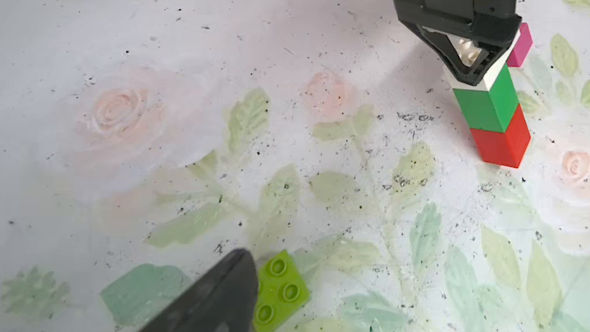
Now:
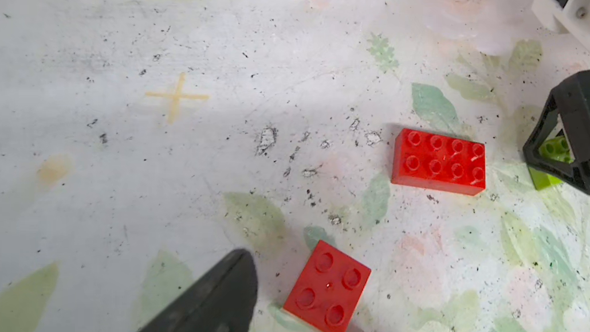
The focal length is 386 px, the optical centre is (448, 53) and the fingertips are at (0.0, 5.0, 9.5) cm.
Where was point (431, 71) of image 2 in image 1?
[124, 252]
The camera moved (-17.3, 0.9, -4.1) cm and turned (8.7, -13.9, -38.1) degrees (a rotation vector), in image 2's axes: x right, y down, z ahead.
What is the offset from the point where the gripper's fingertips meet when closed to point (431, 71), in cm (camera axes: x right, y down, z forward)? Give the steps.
Same point in image 1: (124, 252)
Lens distortion: small
Corrected for the turn = (124, 252) rotated by (-8.7, 13.9, 38.1) degrees = (185, 93)
Parallax in x = 185 − 431 = -246 px
Pixels from centre = 185 − 448 = -263 px
Depth = (focal length × move right − pixels from centre × move ahead) / parallax = (386 × (-17.3) − (-263) × (-4.1)) / (-246) = (-6677.8 − 1078.3) / (-246) = -7756.1 / (-246) = 31.5 cm
Right of the camera = (x − centre x) × depth / focal length = (431 − 448) × 31.5 / 386 = -1.4 cm
Down from the camera = (y − centre y) × depth / focal length = (71 − 53) × 31.5 / 386 = 1.5 cm
From the fingertips = (right, down, depth) − fingertips = (-1.4, 1.5, 31.5) − (0.0, 5.0, 9.5) = (-1.4, -3.5, 22.0) cm
Between the fingers? no
